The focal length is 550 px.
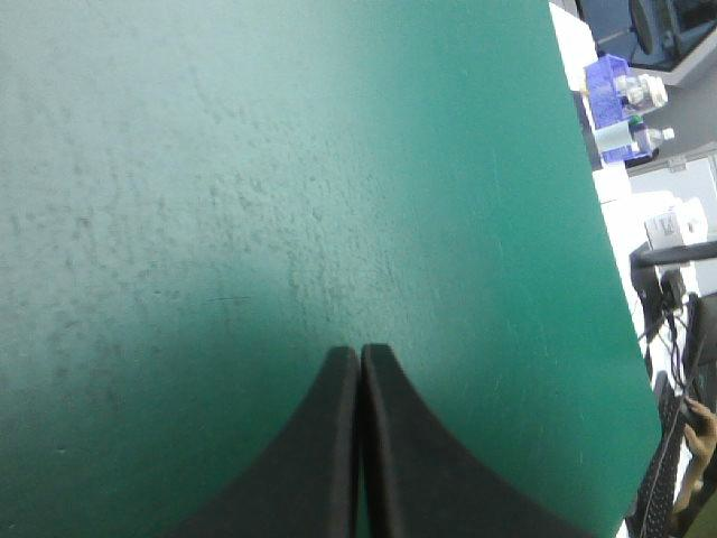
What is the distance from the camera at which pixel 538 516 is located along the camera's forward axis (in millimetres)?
60

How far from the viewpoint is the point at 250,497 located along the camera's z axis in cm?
6.7

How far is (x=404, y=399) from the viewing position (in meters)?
0.094

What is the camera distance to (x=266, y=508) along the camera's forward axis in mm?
64

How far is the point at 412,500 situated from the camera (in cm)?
6.5

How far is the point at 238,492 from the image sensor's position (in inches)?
2.74

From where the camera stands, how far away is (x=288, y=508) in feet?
0.208

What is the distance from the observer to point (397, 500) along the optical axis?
66 millimetres
